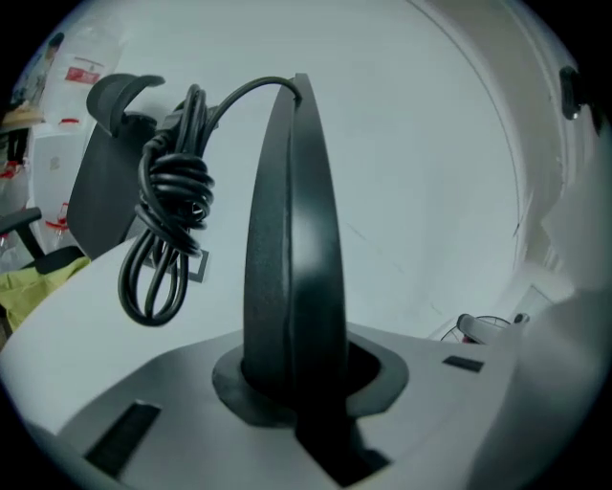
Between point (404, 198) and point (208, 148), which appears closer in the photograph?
point (208, 148)

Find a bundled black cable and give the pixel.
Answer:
(171, 206)

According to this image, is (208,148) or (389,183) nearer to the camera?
(208,148)

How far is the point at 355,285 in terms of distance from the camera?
50.6 centimetres

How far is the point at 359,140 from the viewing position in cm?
31.3

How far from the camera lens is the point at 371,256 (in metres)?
0.460

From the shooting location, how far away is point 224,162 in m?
0.308

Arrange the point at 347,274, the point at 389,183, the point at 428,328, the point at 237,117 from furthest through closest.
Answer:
1. the point at 428,328
2. the point at 347,274
3. the point at 389,183
4. the point at 237,117

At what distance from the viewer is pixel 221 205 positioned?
351 mm

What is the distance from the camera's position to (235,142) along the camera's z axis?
0.955 ft

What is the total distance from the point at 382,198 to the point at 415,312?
2.225 feet

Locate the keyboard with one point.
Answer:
(292, 239)

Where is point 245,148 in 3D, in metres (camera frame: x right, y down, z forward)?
(-0.149, -0.237, 0.301)

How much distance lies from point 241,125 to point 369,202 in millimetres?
394

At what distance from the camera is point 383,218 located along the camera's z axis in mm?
409

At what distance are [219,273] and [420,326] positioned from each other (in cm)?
114.9

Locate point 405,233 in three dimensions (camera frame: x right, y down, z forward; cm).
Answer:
(34.3, -3.9, 43.8)

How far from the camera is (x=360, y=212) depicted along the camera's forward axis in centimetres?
39.6

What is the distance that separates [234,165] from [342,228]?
1.110ft
